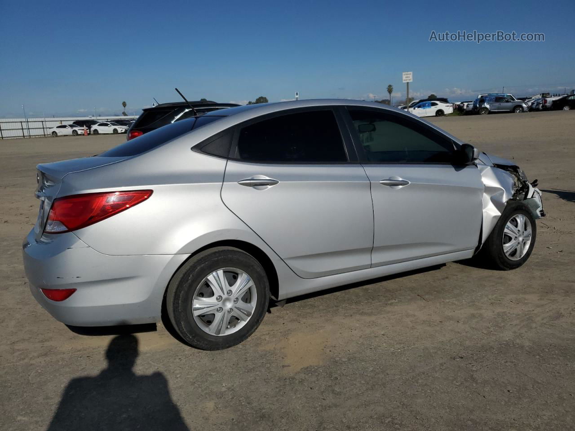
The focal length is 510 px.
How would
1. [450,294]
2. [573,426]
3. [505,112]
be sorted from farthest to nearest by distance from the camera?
[505,112] > [450,294] > [573,426]

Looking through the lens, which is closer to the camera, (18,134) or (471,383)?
(471,383)

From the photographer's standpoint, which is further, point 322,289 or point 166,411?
point 322,289

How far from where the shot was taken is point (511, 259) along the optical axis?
4.96m

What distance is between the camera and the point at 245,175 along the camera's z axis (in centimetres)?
351

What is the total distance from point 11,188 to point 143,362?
31.1 ft

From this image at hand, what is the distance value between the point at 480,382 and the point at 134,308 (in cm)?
218

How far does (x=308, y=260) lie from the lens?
3.79 metres

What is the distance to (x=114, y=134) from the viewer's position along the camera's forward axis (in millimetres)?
45406

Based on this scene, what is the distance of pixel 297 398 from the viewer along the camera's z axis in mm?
2980

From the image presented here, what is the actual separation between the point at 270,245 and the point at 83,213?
1.24m

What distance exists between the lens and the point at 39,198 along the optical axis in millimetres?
3537

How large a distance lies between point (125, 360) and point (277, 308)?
135cm

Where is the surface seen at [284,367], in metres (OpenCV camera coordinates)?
(-0.02, 0.99, 3.34)

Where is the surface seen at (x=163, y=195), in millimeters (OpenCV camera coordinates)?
(-780, -126, 3217)

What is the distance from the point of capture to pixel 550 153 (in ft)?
46.3

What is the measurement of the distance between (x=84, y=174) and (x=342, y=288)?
8.25 ft

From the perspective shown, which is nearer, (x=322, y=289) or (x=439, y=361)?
(x=439, y=361)

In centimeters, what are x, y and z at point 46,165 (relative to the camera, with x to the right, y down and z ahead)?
(-172, -35, 364)

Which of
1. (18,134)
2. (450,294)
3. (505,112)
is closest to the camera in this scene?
(450,294)

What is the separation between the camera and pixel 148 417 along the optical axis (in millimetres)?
2838

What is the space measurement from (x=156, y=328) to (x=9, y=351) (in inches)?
40.2

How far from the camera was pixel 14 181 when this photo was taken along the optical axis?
1255 cm
